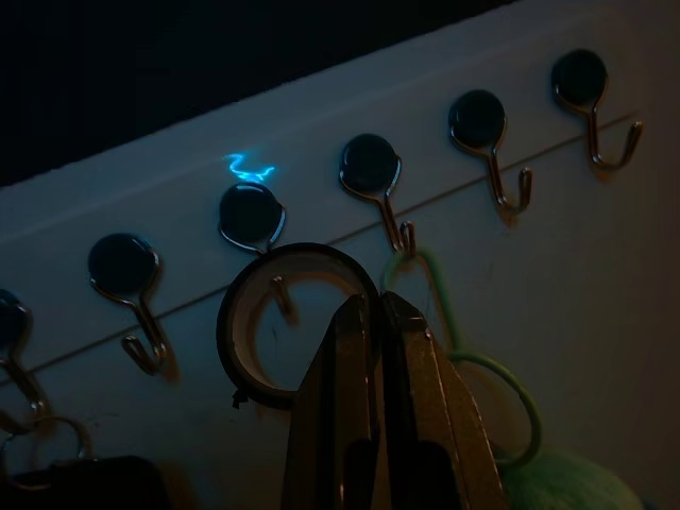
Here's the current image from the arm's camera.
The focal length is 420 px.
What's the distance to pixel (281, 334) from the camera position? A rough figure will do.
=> Pixel (281, 334) sits about 12 cm away.
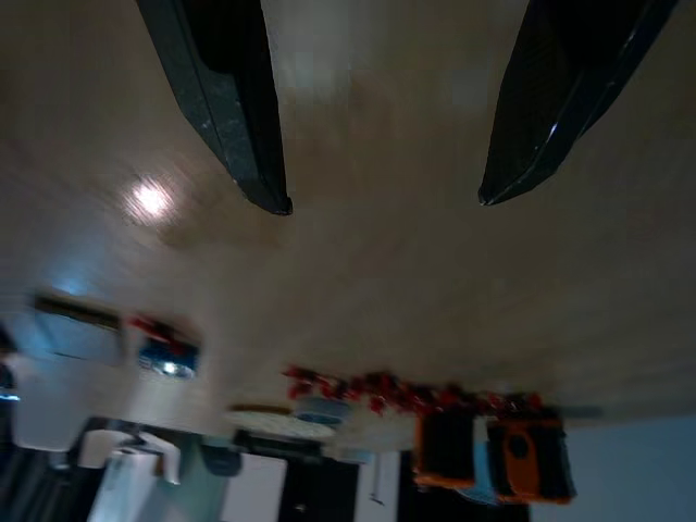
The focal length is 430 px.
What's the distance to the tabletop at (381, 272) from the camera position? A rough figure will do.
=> The tabletop at (381, 272) sits about 27 cm away.
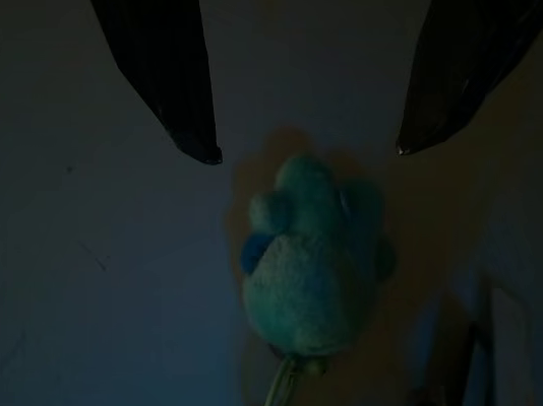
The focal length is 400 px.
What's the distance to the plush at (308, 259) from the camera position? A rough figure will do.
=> The plush at (308, 259) sits about 19 cm away.
